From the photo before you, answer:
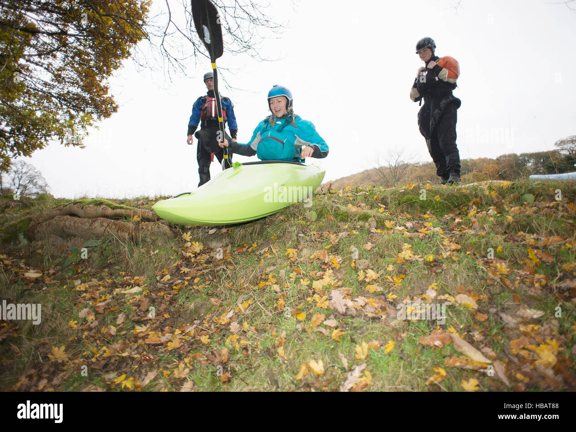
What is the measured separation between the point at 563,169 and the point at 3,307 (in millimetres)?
9922

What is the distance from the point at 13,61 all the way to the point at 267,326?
802 centimetres

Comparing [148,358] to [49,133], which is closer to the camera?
[148,358]

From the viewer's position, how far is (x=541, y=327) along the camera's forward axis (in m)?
1.86

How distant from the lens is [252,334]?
236cm

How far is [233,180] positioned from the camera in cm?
357

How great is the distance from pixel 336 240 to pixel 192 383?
204 centimetres

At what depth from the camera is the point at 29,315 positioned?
9.83 ft

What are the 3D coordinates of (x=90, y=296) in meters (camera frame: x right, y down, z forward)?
(-2.46, 1.00, 3.26)

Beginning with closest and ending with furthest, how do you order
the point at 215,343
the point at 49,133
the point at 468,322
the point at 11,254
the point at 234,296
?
the point at 468,322, the point at 215,343, the point at 234,296, the point at 11,254, the point at 49,133

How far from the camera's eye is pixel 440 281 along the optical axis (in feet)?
7.85

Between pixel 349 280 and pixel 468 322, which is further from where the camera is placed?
pixel 349 280

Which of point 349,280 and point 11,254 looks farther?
point 11,254

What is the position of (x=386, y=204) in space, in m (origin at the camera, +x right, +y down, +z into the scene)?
(1.48, -0.18, 3.94)

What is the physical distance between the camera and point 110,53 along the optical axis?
26.1ft

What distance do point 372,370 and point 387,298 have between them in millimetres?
696

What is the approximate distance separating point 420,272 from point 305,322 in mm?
1203

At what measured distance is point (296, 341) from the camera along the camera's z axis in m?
2.17

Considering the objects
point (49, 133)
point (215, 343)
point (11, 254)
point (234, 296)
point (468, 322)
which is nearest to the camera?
point (468, 322)

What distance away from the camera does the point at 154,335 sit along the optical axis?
8.65 feet

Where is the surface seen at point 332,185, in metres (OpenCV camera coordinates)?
(0.86, -0.60, 5.14)

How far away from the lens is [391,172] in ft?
38.9
